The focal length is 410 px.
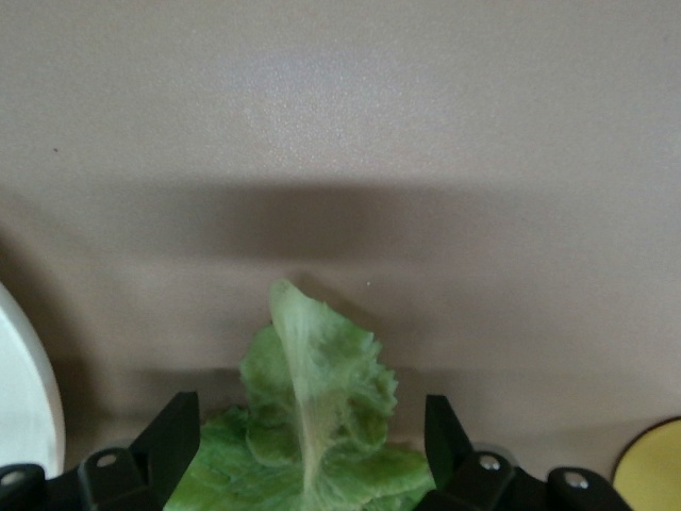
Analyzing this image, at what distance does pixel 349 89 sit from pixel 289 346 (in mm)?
96

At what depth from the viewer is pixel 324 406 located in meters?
0.15

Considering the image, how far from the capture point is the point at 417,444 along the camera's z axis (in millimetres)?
180

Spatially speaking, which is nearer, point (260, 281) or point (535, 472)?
point (260, 281)

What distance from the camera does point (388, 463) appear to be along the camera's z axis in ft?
0.56

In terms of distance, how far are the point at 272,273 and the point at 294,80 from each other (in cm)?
7.2

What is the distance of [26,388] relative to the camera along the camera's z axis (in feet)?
0.51

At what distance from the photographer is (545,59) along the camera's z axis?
0.483ft

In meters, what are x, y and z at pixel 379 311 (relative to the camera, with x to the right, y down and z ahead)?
(0.015, 0.022, 0.166)

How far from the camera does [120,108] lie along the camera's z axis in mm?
148

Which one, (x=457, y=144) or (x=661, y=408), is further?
(x=661, y=408)

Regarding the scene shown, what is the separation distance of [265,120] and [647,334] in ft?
0.58

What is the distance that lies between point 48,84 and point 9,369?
108 millimetres

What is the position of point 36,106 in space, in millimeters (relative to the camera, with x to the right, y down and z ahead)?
(-111, -54, 147)

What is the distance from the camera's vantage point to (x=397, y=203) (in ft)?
0.52

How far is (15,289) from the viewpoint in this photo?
0.526ft

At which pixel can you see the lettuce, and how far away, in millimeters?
(314, 426), 155 millimeters
